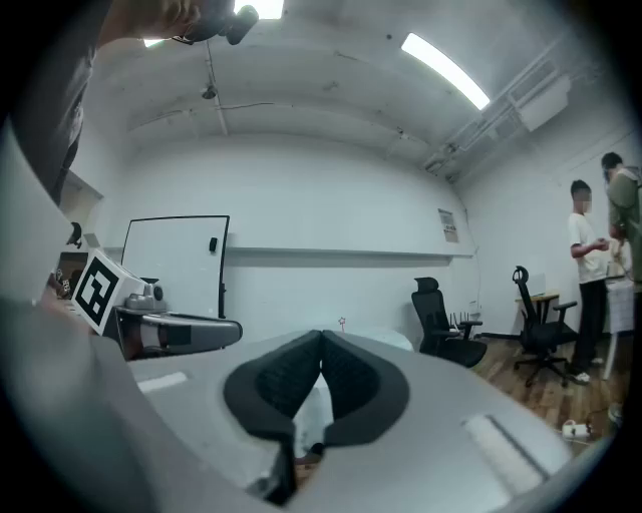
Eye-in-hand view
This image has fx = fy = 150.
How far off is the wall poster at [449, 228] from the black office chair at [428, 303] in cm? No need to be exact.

147 cm

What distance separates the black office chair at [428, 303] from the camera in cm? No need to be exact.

134 cm

